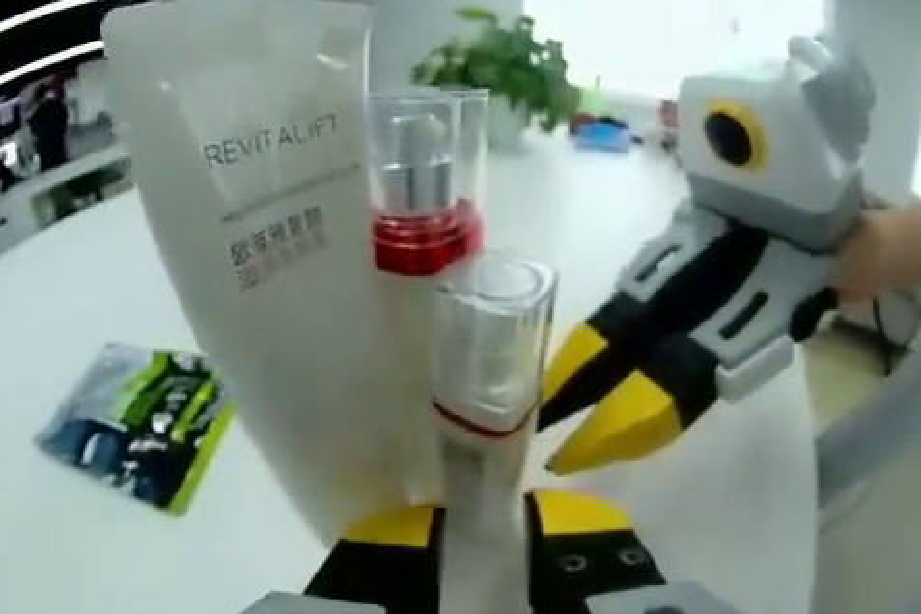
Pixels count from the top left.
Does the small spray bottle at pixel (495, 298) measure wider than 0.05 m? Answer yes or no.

no

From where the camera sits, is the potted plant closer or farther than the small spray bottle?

farther

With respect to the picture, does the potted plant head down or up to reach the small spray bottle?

down

